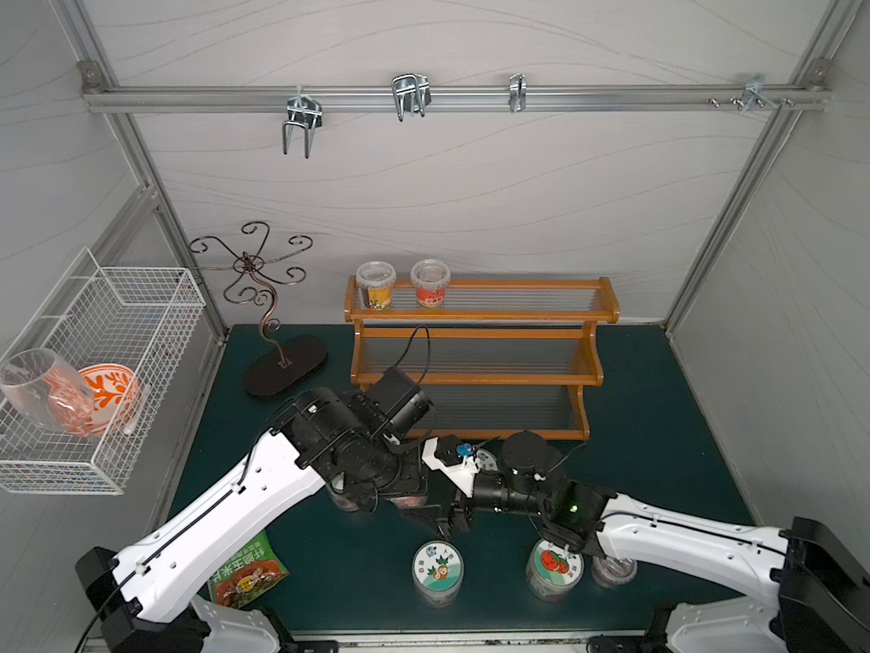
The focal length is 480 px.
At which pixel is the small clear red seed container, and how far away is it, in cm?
(431, 277), 83.5 cm
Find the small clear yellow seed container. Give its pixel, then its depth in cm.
(375, 279), 82.4 cm
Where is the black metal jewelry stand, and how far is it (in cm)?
(266, 376), 113.0 cm
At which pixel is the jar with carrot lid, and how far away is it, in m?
(438, 565), 0.774 m
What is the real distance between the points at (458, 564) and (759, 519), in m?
0.66
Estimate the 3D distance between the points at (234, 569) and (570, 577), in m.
0.56
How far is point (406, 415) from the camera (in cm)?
53.0
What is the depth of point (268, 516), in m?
0.44
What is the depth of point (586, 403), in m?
1.04
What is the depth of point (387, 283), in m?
0.82
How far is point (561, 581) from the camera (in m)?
0.76
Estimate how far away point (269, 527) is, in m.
0.45
